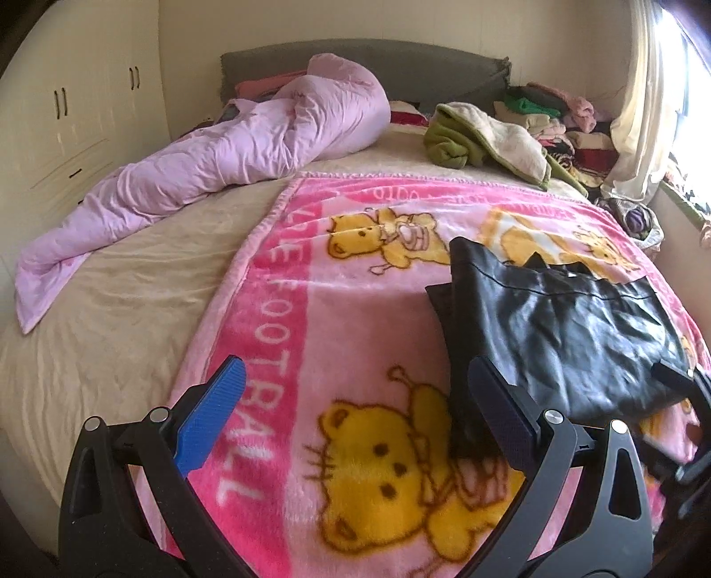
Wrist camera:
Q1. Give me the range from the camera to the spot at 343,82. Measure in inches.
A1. That's 32.4 inches.

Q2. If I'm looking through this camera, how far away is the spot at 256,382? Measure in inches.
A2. The depth is 10.1 inches.

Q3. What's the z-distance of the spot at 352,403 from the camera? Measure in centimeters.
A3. It's about 24.6 centimeters away.

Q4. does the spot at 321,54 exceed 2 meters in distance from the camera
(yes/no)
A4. No.

